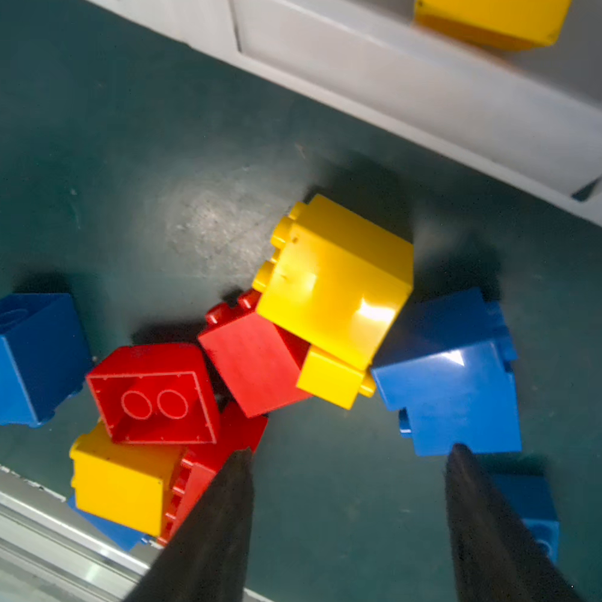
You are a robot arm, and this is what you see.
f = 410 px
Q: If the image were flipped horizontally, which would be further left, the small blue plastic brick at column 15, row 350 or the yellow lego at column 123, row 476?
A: the yellow lego
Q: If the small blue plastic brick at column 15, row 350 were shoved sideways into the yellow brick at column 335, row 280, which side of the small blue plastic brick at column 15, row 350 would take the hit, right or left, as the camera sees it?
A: right
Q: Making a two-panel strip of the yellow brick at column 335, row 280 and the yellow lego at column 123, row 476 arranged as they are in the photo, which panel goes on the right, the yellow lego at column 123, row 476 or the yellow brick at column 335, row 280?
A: the yellow brick
